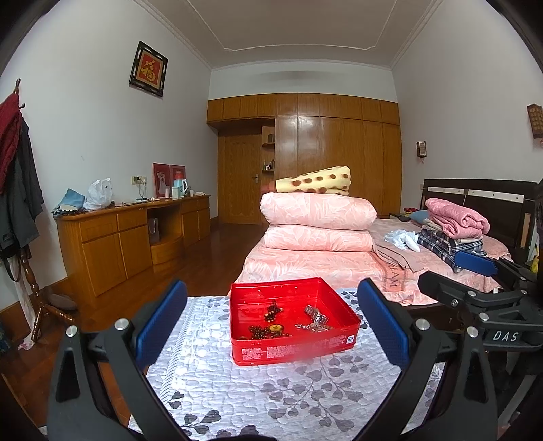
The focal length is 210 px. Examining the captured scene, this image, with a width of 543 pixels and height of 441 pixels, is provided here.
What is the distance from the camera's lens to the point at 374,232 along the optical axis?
126.1cm

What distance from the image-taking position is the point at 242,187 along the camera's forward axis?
423.8cm

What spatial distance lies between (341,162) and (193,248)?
2.74 metres

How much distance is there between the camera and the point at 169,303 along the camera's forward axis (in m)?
0.09

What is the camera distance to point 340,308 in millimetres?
437

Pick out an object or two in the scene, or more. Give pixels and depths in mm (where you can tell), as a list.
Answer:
- grey leaf-patterned cloth (272, 390): 260 mm
- bed (322, 265): 987 mm
- wooden desk (136, 231): 1538 mm
- wardrobe (339, 163)
- red square tin (261, 349): 313 mm

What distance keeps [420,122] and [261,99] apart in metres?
2.80

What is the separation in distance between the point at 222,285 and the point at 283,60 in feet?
13.34

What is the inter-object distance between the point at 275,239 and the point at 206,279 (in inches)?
35.31

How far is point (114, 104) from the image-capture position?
1444 millimetres

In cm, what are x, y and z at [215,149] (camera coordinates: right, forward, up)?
(-123.6, 415.5, 157.1)

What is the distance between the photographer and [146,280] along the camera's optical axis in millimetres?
1503

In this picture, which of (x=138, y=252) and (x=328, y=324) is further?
(x=138, y=252)

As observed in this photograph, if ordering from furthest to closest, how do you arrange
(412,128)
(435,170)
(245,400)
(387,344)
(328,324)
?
(412,128), (435,170), (328,324), (245,400), (387,344)

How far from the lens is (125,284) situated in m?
1.35

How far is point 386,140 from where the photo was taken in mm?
3166

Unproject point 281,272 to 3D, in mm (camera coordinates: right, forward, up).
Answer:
(37, 950, -230)
